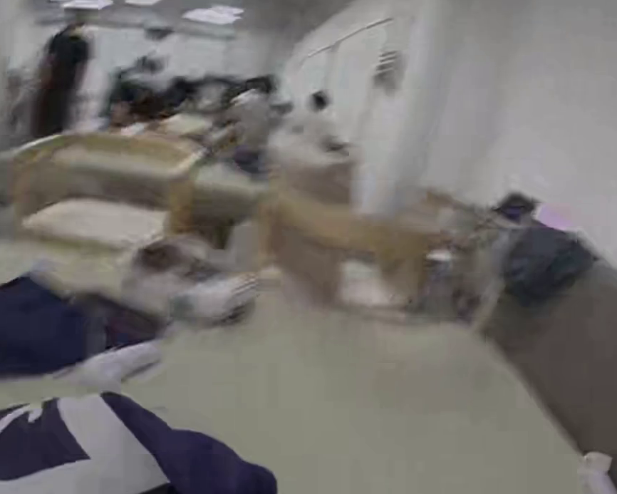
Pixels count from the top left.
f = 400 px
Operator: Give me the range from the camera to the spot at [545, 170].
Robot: 2723 millimetres
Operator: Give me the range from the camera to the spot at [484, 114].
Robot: 3565 millimetres
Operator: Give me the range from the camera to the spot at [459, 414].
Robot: 748 millimetres
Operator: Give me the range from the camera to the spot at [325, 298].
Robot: 1119 millimetres
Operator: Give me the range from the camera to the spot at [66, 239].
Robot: 1071 millimetres
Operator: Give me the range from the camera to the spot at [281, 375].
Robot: 694 millimetres
